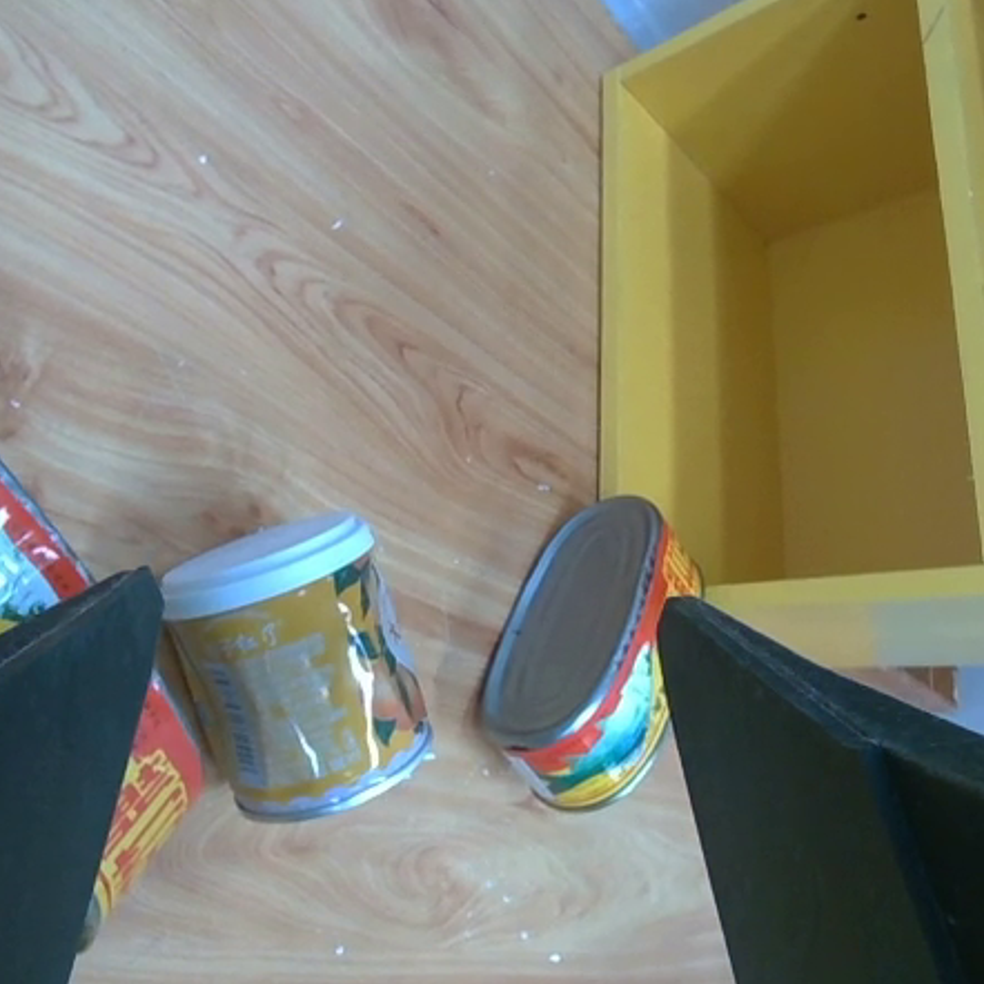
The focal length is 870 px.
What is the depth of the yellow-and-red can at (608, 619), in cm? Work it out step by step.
Actual size ≈ 13.8 cm
Endpoints: (536, 795), (655, 507)
Size in the image = sqrt((655 - 536)^2 + (795 - 507)^2) = 312 px
Distance from the camera = focal length * actual size / size in the image = 870 * 13.8 / 312 = 38.5 cm
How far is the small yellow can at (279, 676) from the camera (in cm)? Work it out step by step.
Actual size ≈ 6.4 cm
Endpoints: (195, 703), (401, 639)
Size in the image = sqrt((401 - 195)^2 + (703 - 639)^2) = 216 px
Distance from the camera = focal length * actual size / size in the image = 870 * 6.4 / 216 = 25.8 cm
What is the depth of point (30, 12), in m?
0.27
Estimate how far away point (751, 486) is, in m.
0.59
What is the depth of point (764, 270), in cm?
67.4
